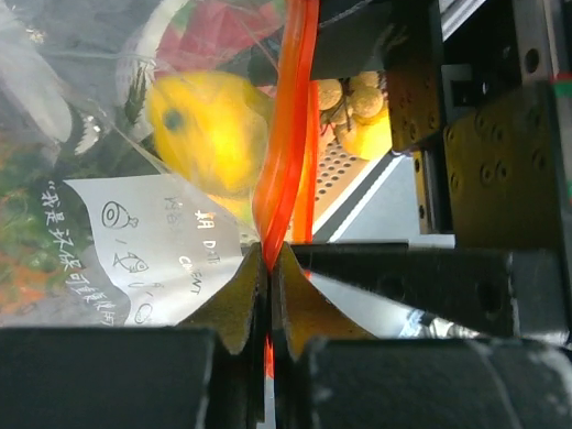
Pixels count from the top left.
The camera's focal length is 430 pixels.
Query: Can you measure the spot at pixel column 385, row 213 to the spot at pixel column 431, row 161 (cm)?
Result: 52.6
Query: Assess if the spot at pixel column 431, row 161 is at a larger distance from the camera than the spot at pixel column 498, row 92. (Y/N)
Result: Y
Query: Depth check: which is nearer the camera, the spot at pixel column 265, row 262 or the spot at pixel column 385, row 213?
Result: spot at pixel column 265, row 262
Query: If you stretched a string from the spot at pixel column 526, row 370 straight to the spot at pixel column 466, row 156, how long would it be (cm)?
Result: 10.9
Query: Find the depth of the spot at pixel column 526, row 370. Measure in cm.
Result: 3.3
